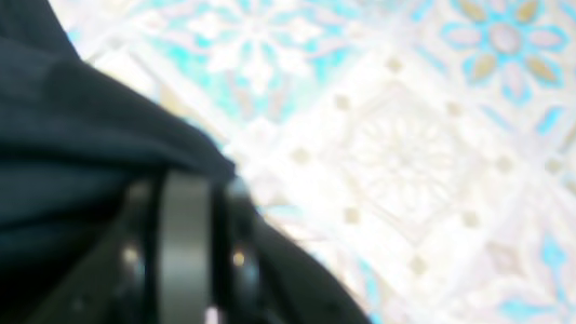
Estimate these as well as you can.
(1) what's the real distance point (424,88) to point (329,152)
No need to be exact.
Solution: about 6 centimetres
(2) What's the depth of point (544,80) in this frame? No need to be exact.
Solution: about 31 centimetres
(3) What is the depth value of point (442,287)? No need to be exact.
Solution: about 25 centimetres
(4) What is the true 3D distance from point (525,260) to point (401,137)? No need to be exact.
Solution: about 7 centimetres
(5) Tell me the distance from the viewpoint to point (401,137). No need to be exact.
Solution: about 27 centimetres
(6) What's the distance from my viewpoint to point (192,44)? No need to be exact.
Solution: about 27 centimetres
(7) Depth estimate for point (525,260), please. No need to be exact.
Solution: about 26 centimetres
